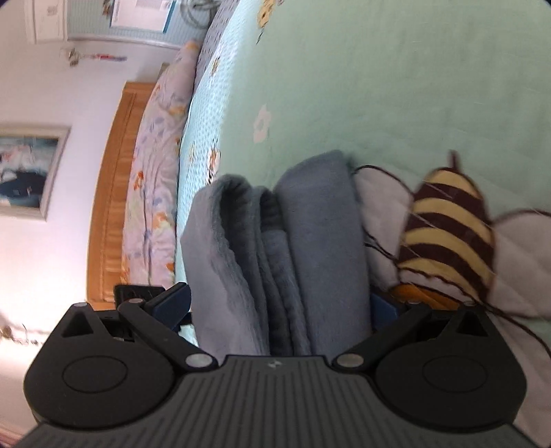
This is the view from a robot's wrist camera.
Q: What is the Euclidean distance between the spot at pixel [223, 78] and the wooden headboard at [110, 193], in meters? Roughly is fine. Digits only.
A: 1.22
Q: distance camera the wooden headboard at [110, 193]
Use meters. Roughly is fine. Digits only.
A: 1.38
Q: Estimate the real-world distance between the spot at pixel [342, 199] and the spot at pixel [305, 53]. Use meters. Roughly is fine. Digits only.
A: 0.21
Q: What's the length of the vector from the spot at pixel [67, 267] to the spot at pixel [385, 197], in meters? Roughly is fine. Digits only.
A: 1.81
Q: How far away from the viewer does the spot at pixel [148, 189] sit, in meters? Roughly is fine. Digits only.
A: 1.04
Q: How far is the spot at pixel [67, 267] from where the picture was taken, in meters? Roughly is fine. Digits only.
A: 1.25
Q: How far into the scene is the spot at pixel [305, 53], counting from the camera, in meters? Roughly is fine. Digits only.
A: 0.24
